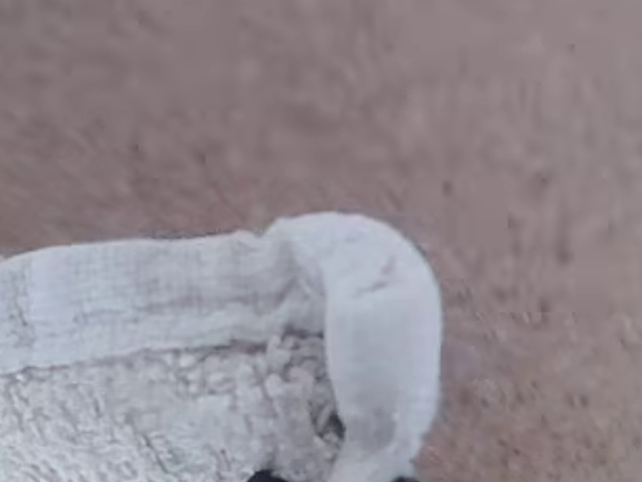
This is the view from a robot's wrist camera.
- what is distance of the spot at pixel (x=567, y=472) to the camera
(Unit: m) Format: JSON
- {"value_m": 0.172}
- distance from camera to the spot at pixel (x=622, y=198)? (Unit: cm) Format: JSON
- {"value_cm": 16.6}
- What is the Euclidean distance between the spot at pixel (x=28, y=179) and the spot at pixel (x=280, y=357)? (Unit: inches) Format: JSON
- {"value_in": 2.4}
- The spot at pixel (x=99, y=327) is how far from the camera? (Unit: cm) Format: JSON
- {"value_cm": 14.0}
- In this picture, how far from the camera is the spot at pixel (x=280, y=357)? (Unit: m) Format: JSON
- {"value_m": 0.137}
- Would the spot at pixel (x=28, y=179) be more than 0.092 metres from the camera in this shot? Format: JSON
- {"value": true}
